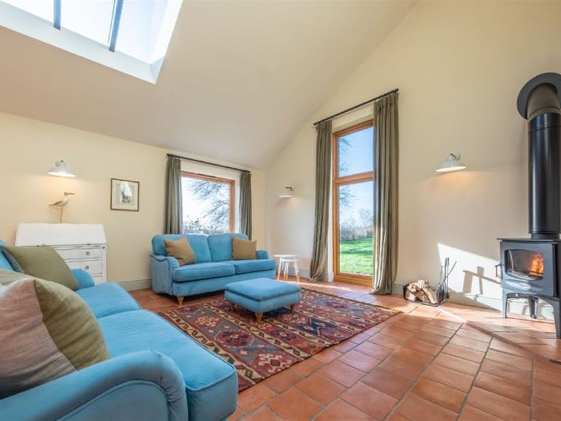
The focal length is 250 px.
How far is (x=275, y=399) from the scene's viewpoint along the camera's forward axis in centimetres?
145

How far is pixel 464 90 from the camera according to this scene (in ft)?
10.7

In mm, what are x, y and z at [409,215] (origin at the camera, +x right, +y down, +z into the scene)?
(1890, 77, 3733)

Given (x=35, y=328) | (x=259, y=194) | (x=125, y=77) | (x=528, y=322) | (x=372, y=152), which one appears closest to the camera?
(x=35, y=328)

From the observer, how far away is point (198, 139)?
4.52 meters

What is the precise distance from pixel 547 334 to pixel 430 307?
3.28 ft

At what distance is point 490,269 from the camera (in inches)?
119

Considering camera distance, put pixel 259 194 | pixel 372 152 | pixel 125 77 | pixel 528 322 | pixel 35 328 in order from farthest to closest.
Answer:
pixel 259 194, pixel 372 152, pixel 125 77, pixel 528 322, pixel 35 328

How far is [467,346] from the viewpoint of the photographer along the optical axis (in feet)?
6.86

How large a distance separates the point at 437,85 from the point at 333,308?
10.8 feet

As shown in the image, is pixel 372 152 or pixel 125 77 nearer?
pixel 125 77

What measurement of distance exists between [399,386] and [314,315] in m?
1.25

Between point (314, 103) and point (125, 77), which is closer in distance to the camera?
point (125, 77)

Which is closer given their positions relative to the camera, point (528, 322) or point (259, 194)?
point (528, 322)

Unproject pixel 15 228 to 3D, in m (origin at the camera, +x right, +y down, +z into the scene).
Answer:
(-3.30, 0.23, 3.15)

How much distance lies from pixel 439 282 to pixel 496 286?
1.91 feet

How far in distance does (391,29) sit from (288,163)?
2.84m

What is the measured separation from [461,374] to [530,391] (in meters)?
0.34

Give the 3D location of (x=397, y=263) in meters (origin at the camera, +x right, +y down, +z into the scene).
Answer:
(1.73, 0.78, 3.78)

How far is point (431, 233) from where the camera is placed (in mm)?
3517

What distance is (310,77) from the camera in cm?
425

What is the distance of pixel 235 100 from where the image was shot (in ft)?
13.5

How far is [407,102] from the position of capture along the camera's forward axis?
12.4 feet
